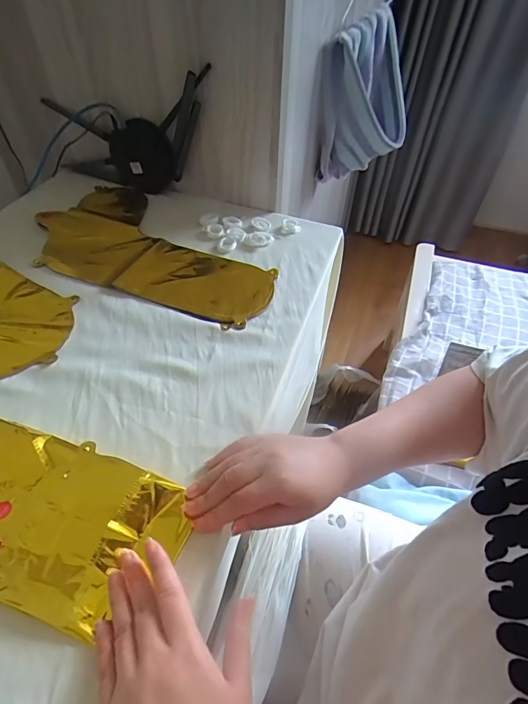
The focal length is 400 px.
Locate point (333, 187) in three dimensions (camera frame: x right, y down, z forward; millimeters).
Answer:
(182, -432, 1037)

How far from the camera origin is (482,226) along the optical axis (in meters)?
2.041

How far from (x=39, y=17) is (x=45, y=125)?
0.538ft

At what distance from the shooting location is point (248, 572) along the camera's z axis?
0.526m

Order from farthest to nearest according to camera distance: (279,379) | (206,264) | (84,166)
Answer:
(84,166), (206,264), (279,379)

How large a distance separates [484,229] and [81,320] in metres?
2.152

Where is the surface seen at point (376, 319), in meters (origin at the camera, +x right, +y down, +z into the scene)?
(0.514, -0.149, 1.811)

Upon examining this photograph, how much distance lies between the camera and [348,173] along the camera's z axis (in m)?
0.969

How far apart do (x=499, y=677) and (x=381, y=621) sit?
15.5 centimetres

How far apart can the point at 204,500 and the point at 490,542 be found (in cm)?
22.3

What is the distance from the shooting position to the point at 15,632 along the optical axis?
295 mm

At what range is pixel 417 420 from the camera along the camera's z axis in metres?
0.416

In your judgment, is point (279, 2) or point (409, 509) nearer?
point (279, 2)

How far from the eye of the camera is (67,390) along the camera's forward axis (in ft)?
1.435

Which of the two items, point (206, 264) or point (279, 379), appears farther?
point (206, 264)

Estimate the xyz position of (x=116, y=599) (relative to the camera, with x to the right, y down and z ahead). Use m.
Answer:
(-0.113, 0.190, 0.304)

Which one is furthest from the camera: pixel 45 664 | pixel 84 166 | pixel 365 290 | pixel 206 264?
pixel 365 290

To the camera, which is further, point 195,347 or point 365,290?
point 365,290

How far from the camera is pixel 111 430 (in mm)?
412

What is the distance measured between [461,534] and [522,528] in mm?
54

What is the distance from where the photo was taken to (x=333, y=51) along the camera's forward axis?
0.682m

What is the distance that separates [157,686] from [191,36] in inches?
27.69

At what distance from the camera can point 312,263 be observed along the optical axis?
0.601 m
